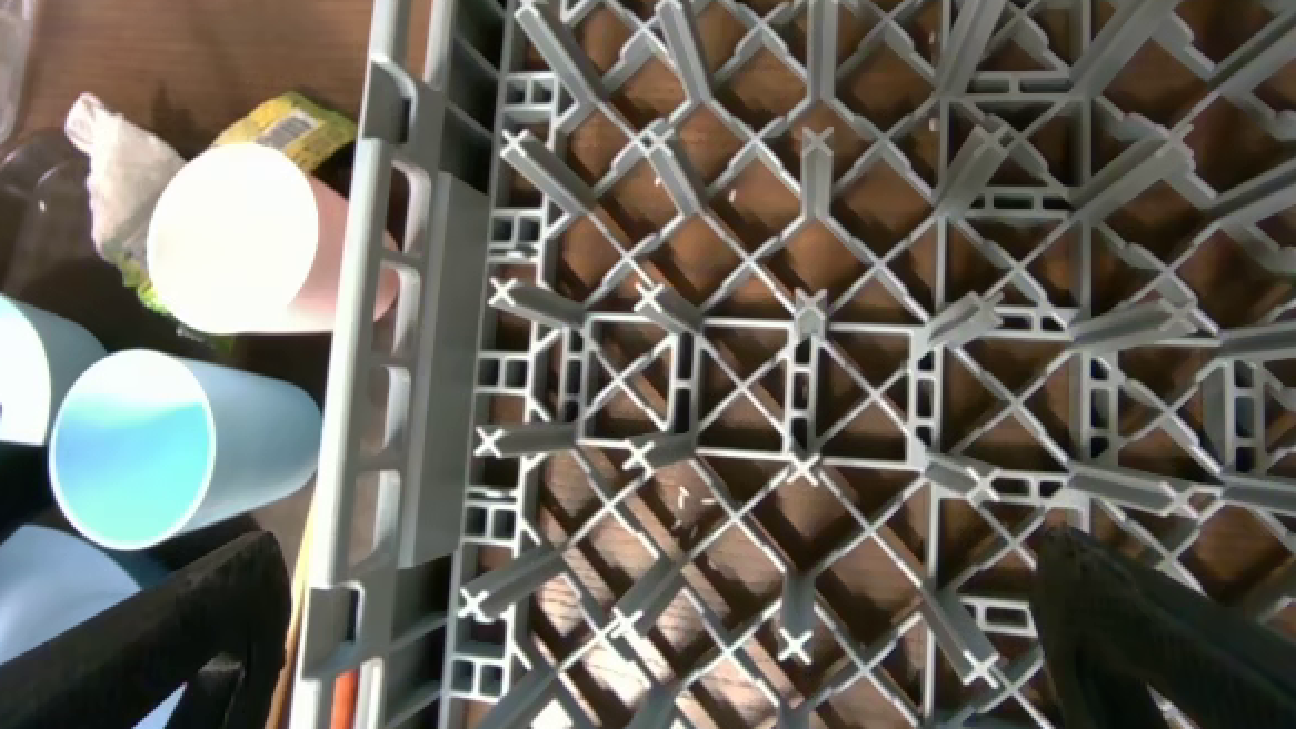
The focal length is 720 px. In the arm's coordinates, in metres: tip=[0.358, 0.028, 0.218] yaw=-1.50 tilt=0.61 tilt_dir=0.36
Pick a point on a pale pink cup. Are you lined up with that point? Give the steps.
Pale pink cup: at (252, 218)
Where the gripper would land if lowered vertically: (765, 487)
Offset right in the picture ≈ -0.195 m
Offset up in the picture ≈ 0.103 m
Picture right, in the arm's axes = (cos(yaw), sin(yaw)) = (cos(-1.50), sin(-1.50)) = (0.071, -0.997)
Picture up, in the arm's axes = (-sin(yaw), cos(yaw)) = (0.997, 0.071)
Move = offset right * picture right + offset up * picture up = -0.195 * (0.071, -0.997) + 0.103 * (0.997, 0.071) = (0.089, 0.202) m
Goal = tip + move = (0.358, 0.028) + (0.089, 0.202) = (0.447, 0.230) m
Length of the move = sqrt(0.089^2 + 0.202^2) = 0.221 m
Lined up (within 0.02 m)? 0.221 >= 0.02, so no
